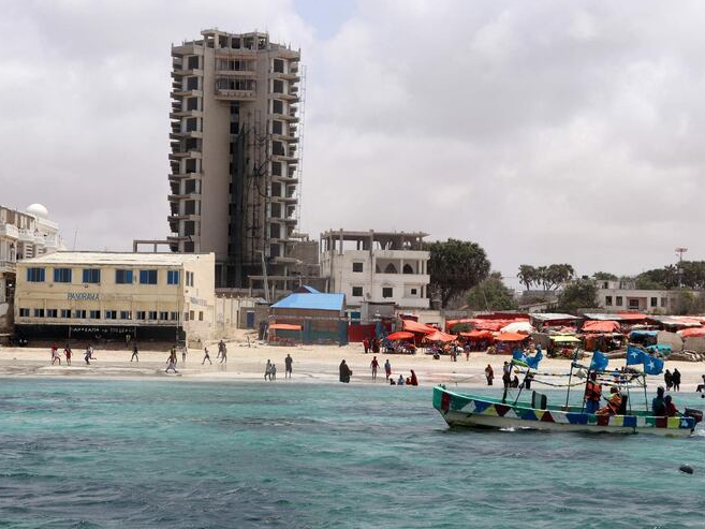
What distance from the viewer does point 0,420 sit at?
45721mm

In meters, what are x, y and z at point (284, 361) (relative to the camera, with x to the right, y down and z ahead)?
(-4.86, 6.94, 73.04)

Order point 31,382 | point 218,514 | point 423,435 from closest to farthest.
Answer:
point 218,514 → point 423,435 → point 31,382

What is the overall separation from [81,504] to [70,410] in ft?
71.2

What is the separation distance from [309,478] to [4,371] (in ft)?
124

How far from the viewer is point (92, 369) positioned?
67.8 meters

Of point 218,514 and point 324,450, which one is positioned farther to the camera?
point 324,450

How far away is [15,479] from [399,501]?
12318 mm

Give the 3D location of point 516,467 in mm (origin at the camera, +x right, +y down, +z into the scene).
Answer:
(5968, 7375, 37004)

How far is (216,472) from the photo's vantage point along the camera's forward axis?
34598 millimetres

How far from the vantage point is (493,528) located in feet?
92.2

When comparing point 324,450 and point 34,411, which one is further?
point 34,411

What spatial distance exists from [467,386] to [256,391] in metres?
13.1

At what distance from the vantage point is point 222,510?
28932 millimetres

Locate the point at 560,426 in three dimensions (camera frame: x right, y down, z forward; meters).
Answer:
(8.92, 6.95, 43.65)

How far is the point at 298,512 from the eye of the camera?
2916 cm

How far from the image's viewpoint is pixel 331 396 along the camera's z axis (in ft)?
192

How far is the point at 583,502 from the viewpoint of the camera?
104 feet

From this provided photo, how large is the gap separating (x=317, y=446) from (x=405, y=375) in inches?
1116

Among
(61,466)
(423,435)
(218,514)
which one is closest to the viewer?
(218,514)

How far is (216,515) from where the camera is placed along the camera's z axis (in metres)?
28.2

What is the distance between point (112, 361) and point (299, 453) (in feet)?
123

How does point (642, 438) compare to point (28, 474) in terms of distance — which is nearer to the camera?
point (28, 474)
